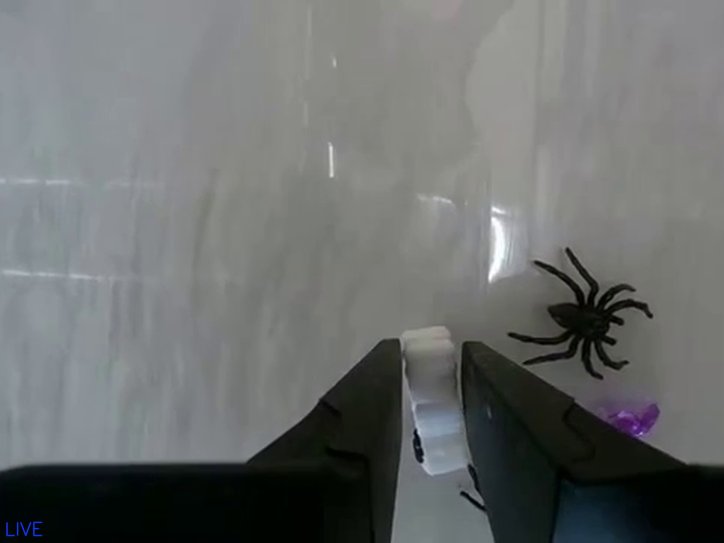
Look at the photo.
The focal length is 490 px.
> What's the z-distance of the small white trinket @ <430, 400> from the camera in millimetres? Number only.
114
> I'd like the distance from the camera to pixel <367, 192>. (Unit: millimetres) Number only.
115
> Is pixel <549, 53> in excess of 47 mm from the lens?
Yes.
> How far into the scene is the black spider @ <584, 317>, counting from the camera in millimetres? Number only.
116
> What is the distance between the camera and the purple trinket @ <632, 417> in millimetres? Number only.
118
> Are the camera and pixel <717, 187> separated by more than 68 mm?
Yes.
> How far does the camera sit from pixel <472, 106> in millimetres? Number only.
115
